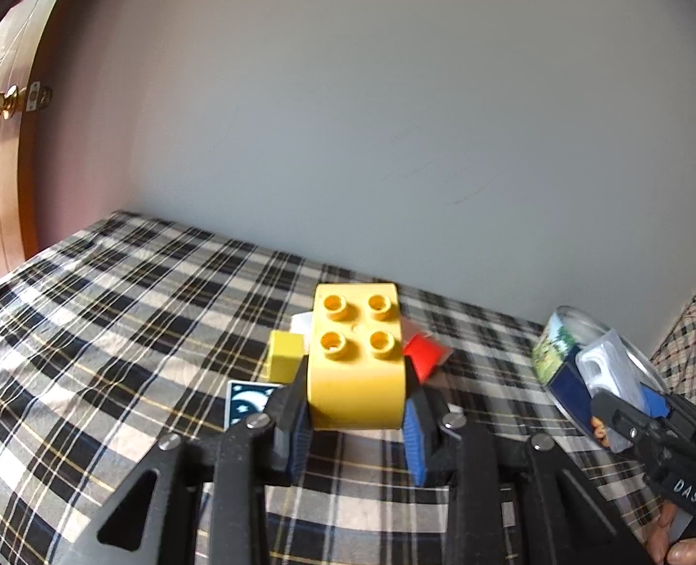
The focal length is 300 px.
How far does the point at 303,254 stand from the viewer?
42.5 centimetres

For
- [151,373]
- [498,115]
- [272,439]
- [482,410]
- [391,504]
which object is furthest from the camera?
[498,115]

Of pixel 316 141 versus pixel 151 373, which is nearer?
pixel 151 373

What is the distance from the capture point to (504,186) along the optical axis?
378 mm

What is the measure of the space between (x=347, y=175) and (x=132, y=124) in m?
0.38

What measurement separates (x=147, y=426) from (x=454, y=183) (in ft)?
1.41

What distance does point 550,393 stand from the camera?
27.3 cm

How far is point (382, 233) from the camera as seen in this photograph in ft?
1.36

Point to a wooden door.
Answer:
(0, 162)

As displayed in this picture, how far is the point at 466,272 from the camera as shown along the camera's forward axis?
1.425ft

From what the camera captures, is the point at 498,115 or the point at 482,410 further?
the point at 498,115

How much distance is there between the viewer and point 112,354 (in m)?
0.17

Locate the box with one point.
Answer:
(609, 371)

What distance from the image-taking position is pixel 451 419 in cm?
7.7

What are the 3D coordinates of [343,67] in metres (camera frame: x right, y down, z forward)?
(-0.008, -0.287, 0.323)

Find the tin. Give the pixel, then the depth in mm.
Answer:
(557, 347), 285 mm

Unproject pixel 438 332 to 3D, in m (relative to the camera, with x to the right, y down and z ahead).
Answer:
(0.107, 0.059, 0.336)

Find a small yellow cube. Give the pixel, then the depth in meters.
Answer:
[285, 356], 0.197 meters

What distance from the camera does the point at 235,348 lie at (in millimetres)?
224

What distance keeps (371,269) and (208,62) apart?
0.41 m

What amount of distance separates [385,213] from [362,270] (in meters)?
0.09

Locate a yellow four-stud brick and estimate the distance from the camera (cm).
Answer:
[355, 366], 9.5 cm

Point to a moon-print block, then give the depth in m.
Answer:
(246, 398), 0.151 m
